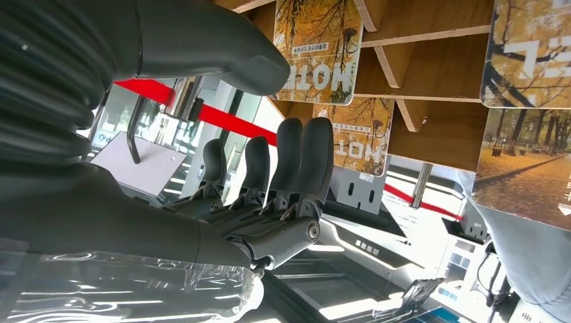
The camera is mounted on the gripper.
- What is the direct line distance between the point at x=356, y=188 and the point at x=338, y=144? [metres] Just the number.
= 1.025
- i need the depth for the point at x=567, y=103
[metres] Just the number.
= 0.058
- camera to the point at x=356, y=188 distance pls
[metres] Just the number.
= 1.143
